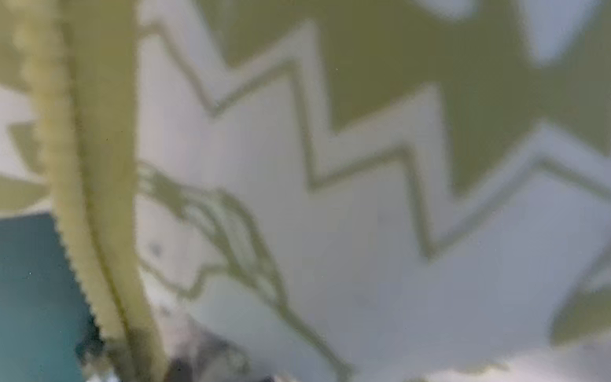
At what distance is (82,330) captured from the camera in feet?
0.312

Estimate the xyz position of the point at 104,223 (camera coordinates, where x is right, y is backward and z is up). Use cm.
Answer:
(-2.9, -7.3, -0.4)

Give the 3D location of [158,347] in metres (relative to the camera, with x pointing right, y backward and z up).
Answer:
(-0.026, -0.096, -0.025)

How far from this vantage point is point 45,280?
0.084m

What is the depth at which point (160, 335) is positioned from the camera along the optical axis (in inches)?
3.63

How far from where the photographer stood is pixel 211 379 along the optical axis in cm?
9.1

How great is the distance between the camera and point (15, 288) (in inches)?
3.32

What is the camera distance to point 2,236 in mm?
76

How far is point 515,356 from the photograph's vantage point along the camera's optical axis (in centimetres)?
9.9

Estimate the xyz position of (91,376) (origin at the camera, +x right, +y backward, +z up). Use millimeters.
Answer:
(-42, -104, -33)

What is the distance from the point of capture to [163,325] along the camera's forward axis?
88mm

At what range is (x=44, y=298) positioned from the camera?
0.087 meters
